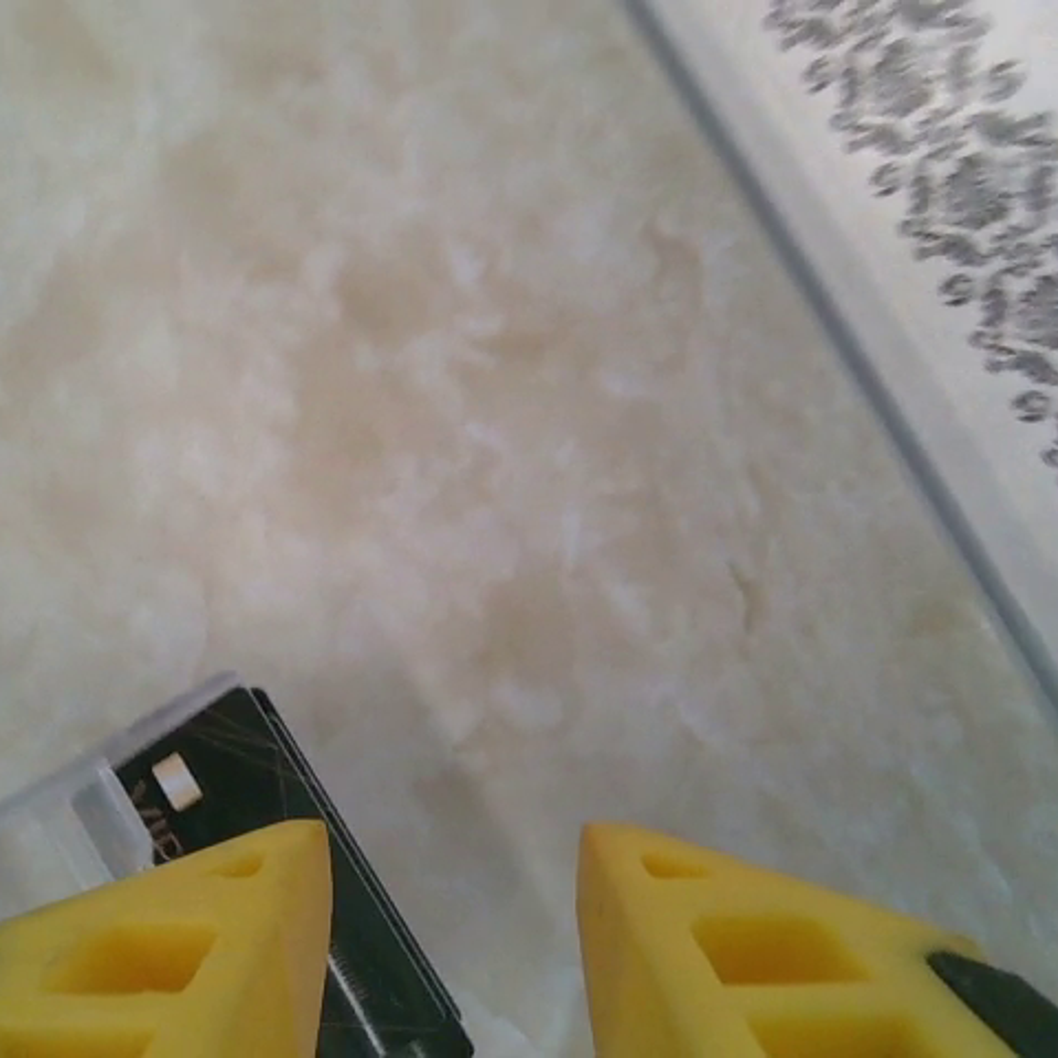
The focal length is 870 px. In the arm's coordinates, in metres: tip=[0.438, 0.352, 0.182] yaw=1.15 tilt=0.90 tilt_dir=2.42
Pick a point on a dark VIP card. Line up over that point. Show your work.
Dark VIP card: pixel (228, 772)
Spot straight below the gripper: (243, 888)
Offset right in the picture ≈ -0.013 m
Offset up in the picture ≈ 0.023 m
Picture right, in the arm's axes = (cos(yaw), sin(yaw)) = (cos(1.15), sin(1.15)) = (0.408, 0.913)
Picture up, in the arm's axes = (-sin(yaw), cos(yaw)) = (-0.913, 0.408)
Move = offset right · picture right + offset up · picture up = -0.013 · (0.408, 0.913) + 0.023 · (-0.913, 0.408) = (-0.026, -0.002) m
Target = tip + move = (0.438, 0.352) + (-0.026, -0.002) = (0.412, 0.350) m
Length of the move = √((-0.026)² + (-0.002)²) = 0.026 m
Lined up before the move (within 0.02 m)? 0.026 ≥ 0.02, so no
